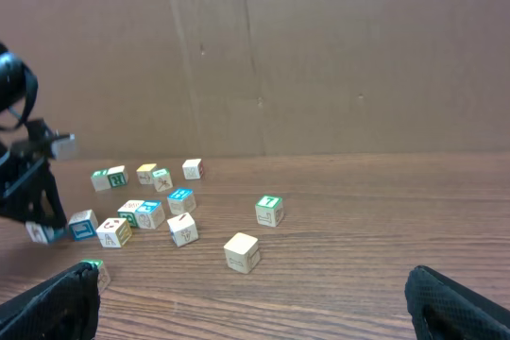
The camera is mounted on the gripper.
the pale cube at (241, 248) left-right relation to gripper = left
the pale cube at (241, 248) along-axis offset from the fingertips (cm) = 20
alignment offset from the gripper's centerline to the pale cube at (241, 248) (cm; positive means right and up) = -2, -15
